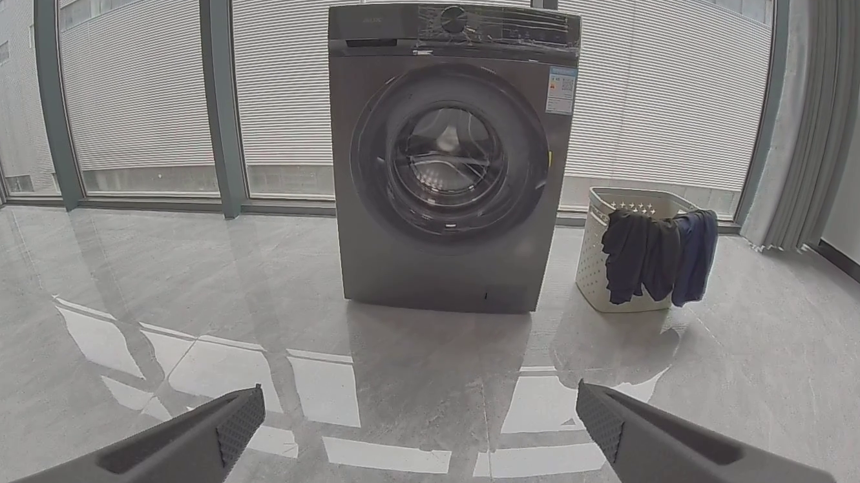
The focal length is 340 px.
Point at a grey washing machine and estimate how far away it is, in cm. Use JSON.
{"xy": [450, 101], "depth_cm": 74.5}
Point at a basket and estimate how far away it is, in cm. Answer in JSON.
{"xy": [639, 201], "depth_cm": 105.5}
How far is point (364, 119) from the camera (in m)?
0.782
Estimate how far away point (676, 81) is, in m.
1.335
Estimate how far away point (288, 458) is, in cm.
55.8
